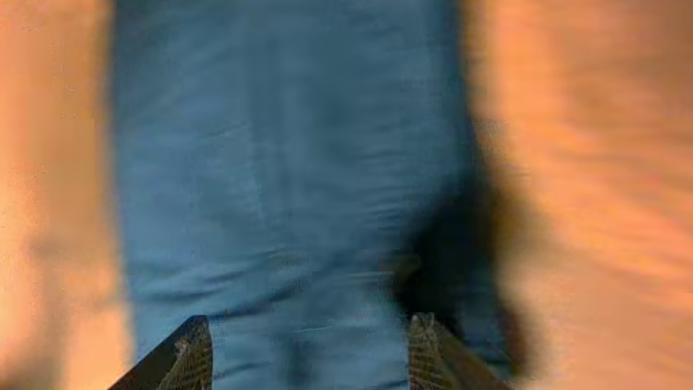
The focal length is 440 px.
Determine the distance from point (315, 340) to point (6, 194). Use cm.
Around 34.5 centimetres.
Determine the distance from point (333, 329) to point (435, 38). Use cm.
Around 18.5 centimetres.
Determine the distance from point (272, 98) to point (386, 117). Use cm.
Around 7.4 centimetres.
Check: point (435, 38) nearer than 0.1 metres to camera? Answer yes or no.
No.
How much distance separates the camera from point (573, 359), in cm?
Around 24.7 centimetres.
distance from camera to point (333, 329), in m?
Around 0.280 metres.
